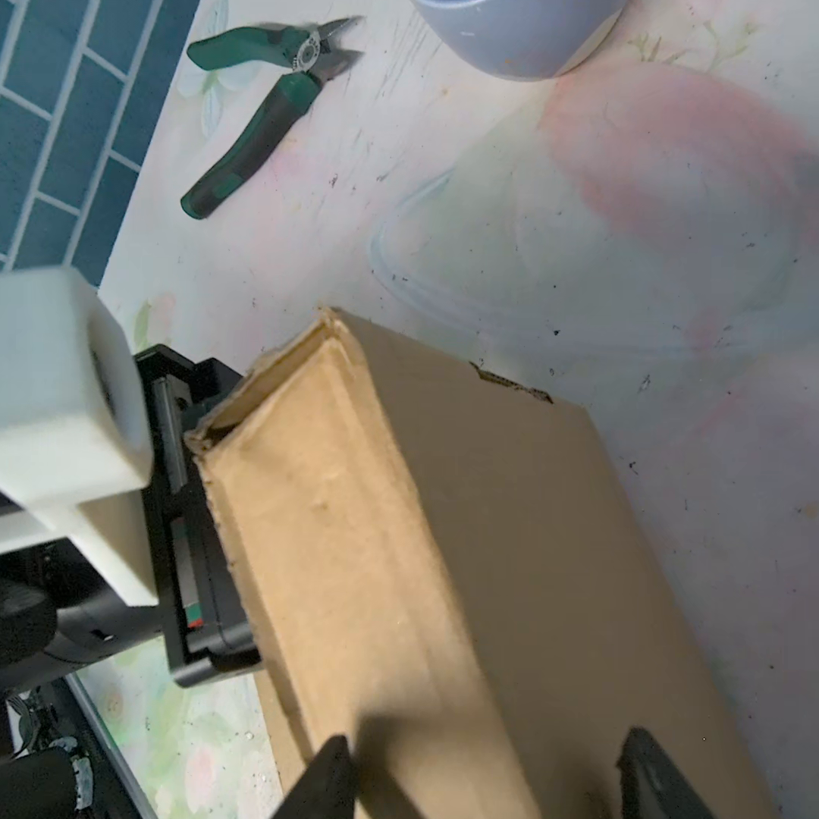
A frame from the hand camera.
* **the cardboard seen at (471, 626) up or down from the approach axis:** up
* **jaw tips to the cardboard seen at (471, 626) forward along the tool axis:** 0.006 metres
